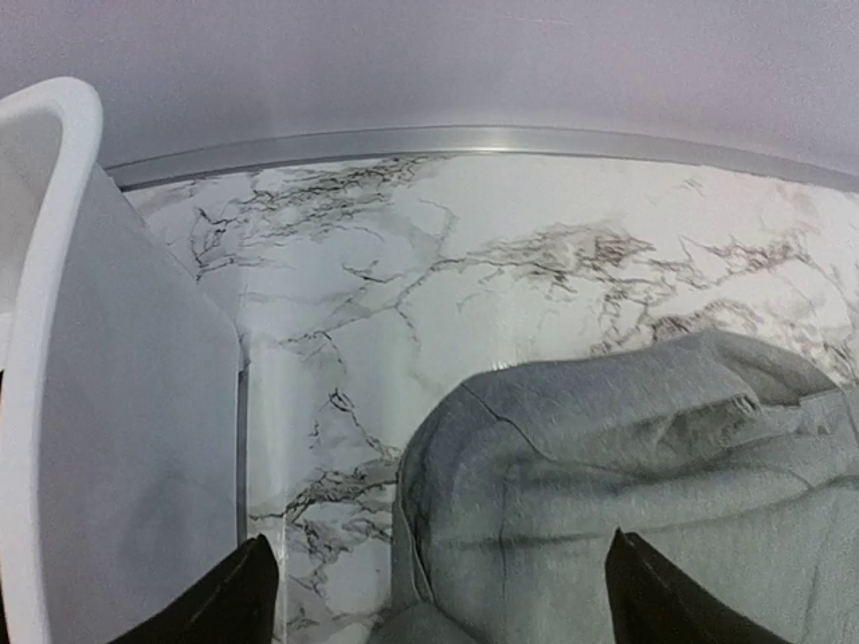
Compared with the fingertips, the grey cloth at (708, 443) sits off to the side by 12.9 centimetres to the right.
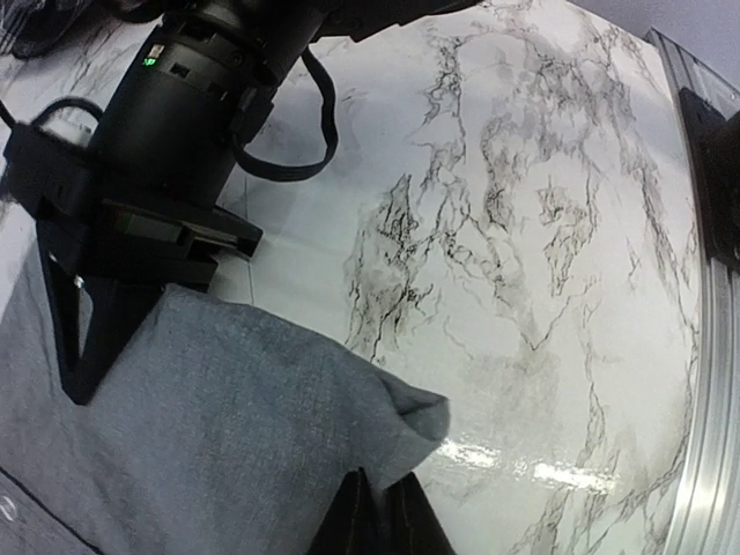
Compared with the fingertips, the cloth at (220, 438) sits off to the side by 6.0 centimetres to the left.
